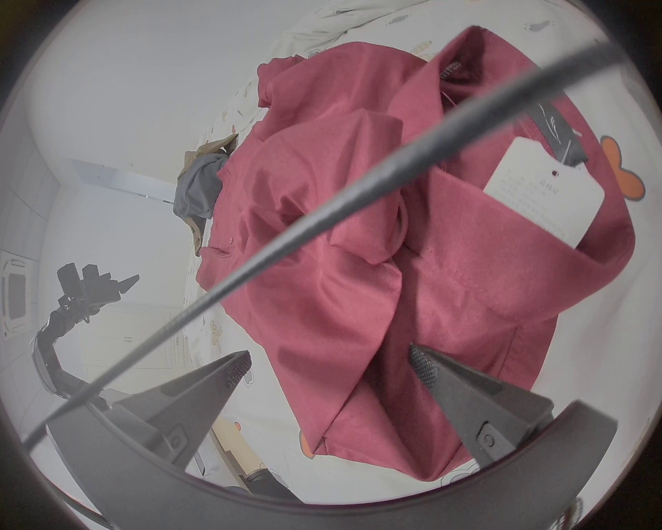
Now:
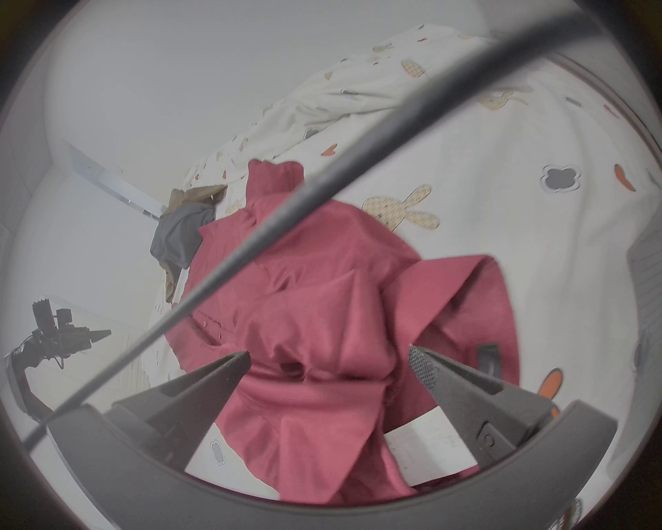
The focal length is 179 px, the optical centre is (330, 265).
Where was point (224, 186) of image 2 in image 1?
[235, 135]
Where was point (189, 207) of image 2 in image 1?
[204, 158]
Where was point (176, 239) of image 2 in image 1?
[196, 189]
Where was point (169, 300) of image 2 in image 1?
[198, 254]
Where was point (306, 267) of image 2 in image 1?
[324, 106]
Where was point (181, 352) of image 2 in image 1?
[209, 279]
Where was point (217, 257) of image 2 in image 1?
[237, 180]
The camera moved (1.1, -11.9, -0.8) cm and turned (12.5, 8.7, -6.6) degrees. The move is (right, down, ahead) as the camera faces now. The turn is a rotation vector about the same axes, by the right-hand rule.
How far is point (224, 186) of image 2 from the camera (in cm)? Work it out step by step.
Match in image 1: (235, 135)
Lens distortion: too large to triangulate
Estimated depth ≈ 59.3 cm
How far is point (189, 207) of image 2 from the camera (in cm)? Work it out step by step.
Match in image 1: (204, 158)
Lens distortion: too large to triangulate
Estimated depth ≈ 49.5 cm
